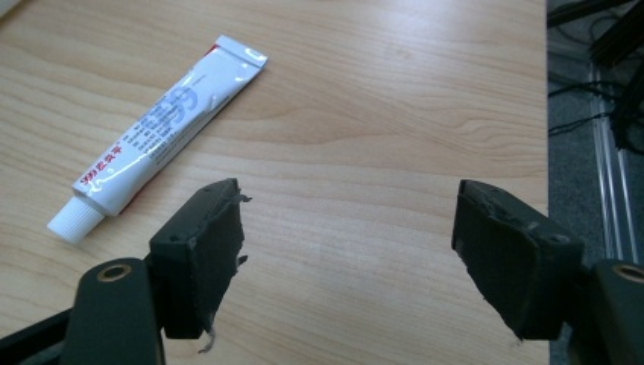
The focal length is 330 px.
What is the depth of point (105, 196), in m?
0.143
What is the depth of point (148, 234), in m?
0.153
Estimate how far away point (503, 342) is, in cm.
14.6
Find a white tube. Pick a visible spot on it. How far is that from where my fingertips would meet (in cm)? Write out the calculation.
Where the fingertips would meet: at (347, 201), depth ≈ 11.2 cm
White tube: at (179, 114), depth ≈ 16.3 cm
Ahead = object depth − fingertip depth = 16.3 − 11.2 = 5.1 cm
Right of the fingertips ≈ -7.9 cm
Down from the fingertips ≈ -4.0 cm
Total distance = √(ahead² + right² + down²) = √(5.1² + (-7.9)² + (-4.0)²) = 10.2 cm
